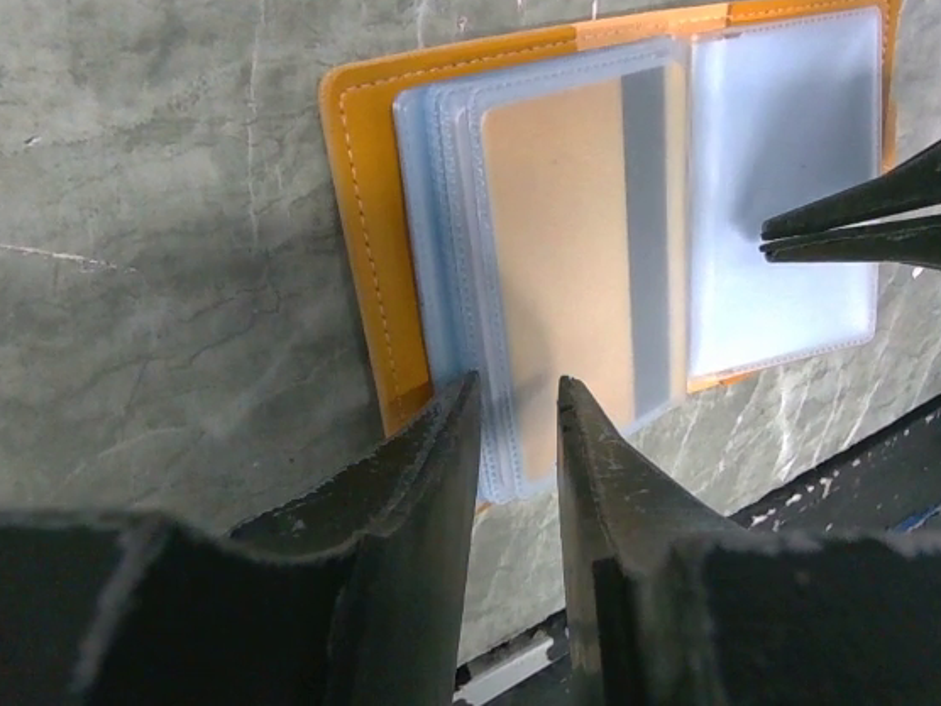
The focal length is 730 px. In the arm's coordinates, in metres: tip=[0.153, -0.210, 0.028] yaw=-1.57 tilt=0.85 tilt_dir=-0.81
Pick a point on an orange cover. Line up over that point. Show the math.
Orange cover: at (363, 87)
Spot straight below the gripper: (503, 380)
Offset right in the image ~ -0.023 m
Offset up in the image ~ 0.060 m
Image right, in the arm's axes = (cos(yaw), sin(yaw)) = (cos(-1.57), sin(-1.57)) = (0.001, -1.000)
Image up, in the arm's axes = (-sin(yaw), cos(yaw)) = (1.000, 0.001)
Move = offset right * image right + offset up * image up = -0.023 * (0.001, -1.000) + 0.060 * (1.000, 0.001) = (0.060, 0.023) m
New position = tip + move = (0.153, -0.210) + (0.060, 0.023) = (0.213, -0.187) m
Length of the move = sqrt(0.060**2 + 0.023**2) = 0.064 m
Lined up to begin with (within 0.02 m)? 0.064 >= 0.02, so no
